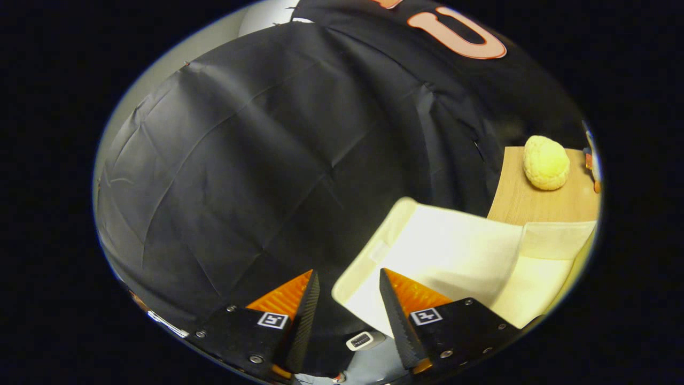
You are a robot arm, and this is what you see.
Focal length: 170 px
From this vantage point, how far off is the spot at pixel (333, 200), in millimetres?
592 millimetres

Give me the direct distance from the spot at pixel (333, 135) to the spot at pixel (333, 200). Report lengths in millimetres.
262 millimetres

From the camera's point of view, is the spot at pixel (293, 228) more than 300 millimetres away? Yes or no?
yes

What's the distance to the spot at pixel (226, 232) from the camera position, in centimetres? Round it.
45 centimetres

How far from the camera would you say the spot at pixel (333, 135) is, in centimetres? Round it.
57 centimetres

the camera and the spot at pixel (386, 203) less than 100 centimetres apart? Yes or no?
yes

